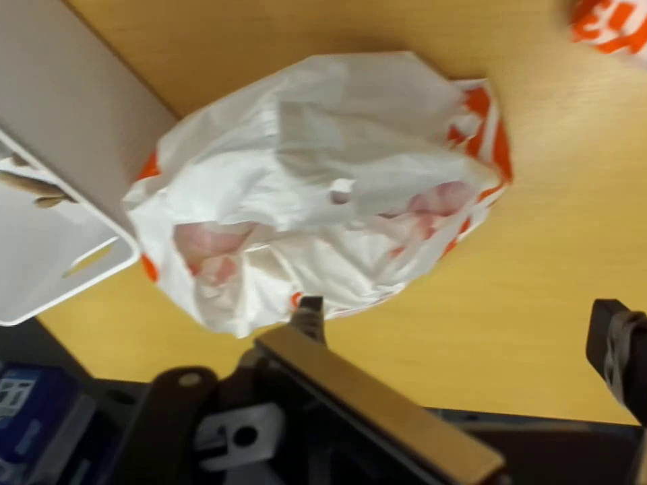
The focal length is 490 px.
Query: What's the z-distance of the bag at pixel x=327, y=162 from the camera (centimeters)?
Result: 35.9 centimeters
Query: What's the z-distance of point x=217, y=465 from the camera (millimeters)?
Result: 111 millimeters
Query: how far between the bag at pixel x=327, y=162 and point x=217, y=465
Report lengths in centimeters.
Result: 27.2 centimeters
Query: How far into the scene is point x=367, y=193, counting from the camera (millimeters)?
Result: 368 millimeters
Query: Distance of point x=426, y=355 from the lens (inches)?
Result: 30.6 inches
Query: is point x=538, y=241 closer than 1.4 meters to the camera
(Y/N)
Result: Y
